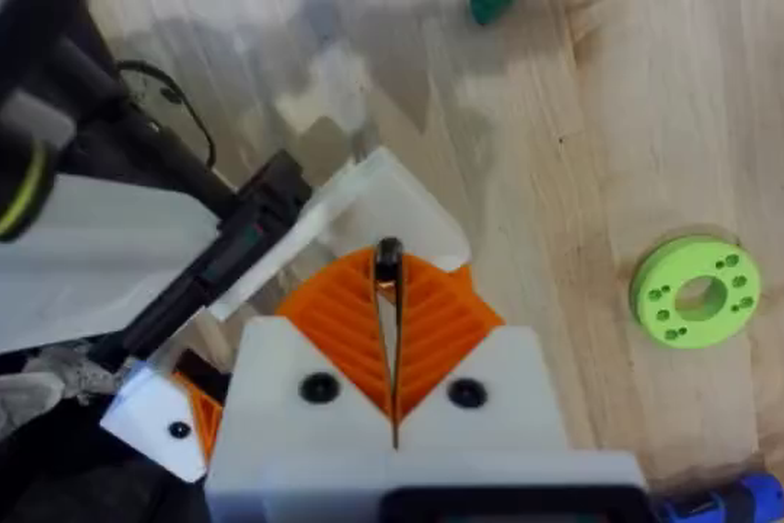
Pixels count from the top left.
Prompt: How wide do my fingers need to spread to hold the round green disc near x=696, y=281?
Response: about 9.2 cm

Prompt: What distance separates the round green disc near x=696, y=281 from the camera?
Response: about 40.6 cm

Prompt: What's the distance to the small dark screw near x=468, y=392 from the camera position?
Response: about 13.1 cm

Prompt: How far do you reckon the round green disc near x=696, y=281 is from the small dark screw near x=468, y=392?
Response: about 35.0 cm

